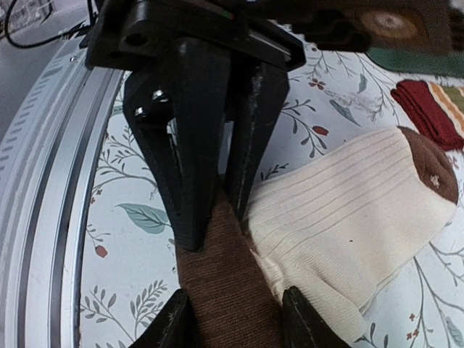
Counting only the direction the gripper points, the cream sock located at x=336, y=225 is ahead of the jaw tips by 31 millimetres.
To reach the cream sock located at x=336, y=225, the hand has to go right.
